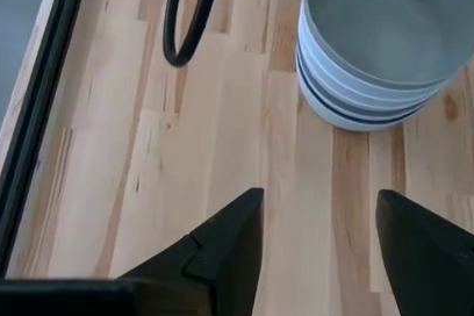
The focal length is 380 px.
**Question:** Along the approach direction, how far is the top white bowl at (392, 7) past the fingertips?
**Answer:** 30.1 centimetres

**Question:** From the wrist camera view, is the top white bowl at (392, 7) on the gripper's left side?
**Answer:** nope

